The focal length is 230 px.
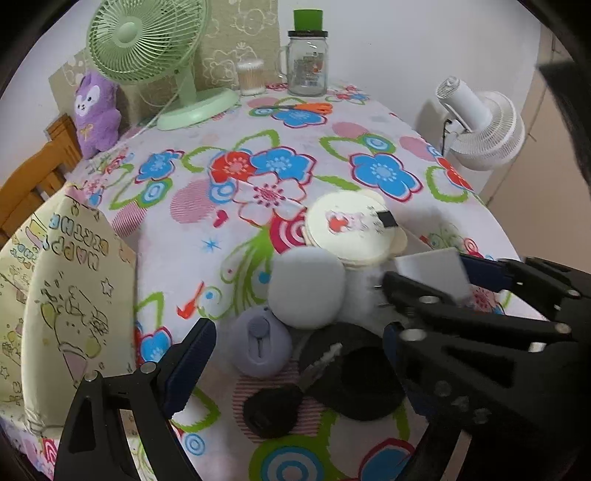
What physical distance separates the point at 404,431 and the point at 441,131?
89.3 centimetres

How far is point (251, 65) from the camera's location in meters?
0.32

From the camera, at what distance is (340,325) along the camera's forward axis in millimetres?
135

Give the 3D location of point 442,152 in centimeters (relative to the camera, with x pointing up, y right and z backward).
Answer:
(30.5, 41.6, -50.5)

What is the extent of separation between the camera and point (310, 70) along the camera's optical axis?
30.2 centimetres

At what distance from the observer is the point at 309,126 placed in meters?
0.28

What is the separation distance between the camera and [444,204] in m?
0.20

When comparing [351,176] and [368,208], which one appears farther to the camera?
[351,176]

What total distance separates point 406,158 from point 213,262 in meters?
0.24

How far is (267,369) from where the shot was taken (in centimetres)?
11.8

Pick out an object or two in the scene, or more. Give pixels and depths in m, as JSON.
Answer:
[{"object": "key", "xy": [281, 403], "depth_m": 0.111}]

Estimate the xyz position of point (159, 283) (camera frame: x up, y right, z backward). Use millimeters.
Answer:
(-20, -109, -155)

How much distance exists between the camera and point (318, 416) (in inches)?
4.30

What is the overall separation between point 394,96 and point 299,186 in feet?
1.86

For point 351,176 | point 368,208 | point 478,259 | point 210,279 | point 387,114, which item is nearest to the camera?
point 478,259

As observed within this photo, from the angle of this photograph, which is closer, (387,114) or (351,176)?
(351,176)

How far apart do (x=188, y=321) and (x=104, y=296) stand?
63mm

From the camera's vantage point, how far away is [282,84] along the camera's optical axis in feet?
1.36
